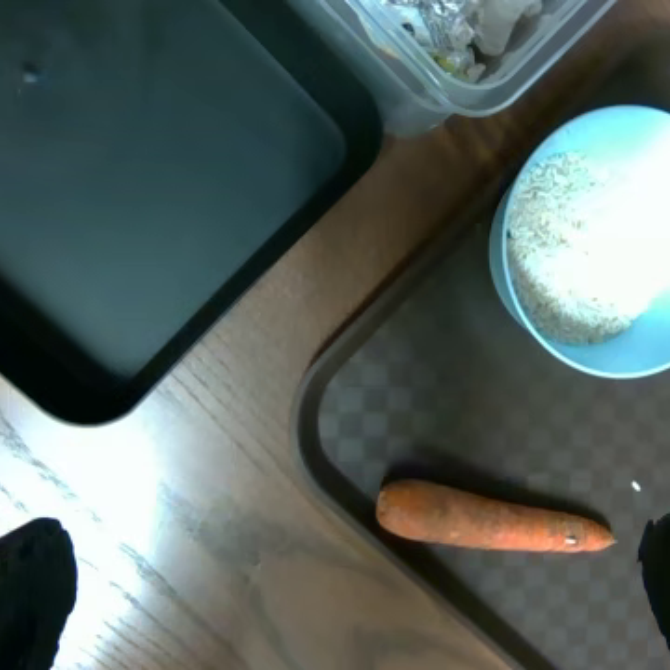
The gripper is lined up with the black tray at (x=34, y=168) once it moves 14 centimeters to the left and 2 centimeters up.
The small light blue bowl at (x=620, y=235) lies roughly 26 centimeters from the fingertips.
The carrot has a depth from the camera of 29 centimeters.
Ignoring sideways offset, the black tray is ahead of the fingertips along the tool axis by 20 centimeters.
With respect to the gripper tips, the lateral displacement of the carrot is 6 centimeters to the right.
